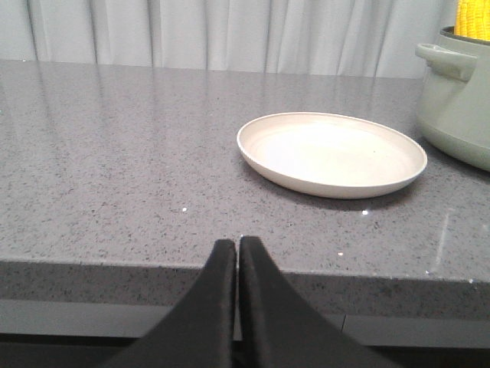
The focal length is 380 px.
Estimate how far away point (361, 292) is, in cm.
27.4
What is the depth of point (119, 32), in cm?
81.4
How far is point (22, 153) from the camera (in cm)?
42.5
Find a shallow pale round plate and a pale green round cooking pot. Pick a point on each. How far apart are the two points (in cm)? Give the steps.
Shallow pale round plate: pixel (317, 153), depth ≈ 43.8 cm
Pale green round cooking pot: pixel (453, 110), depth ≈ 40.6 cm
Gap across the image ≈ 14.3 cm
Depth gap = 43.8 − 40.6 = 3.2 cm
Total distance = √(gap across the image² + depth gap²) = √(14.3² + 3.2²) = 14.7 cm
